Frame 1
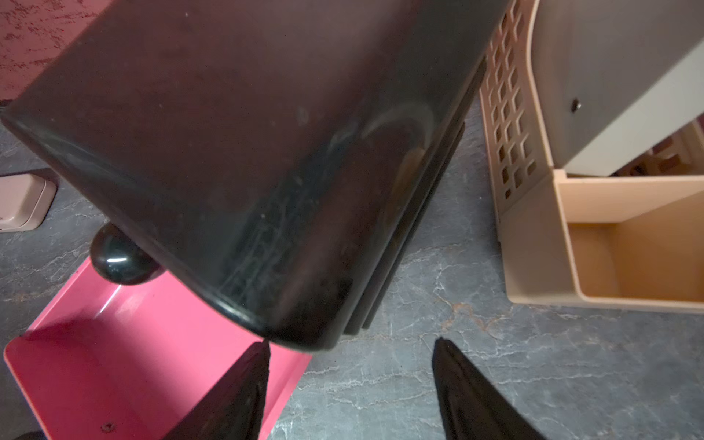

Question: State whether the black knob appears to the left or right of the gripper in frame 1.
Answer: left

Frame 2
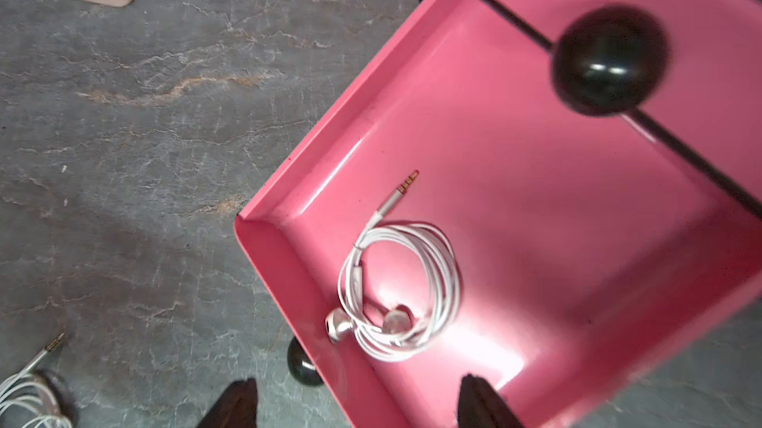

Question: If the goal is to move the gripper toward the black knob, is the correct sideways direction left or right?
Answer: right

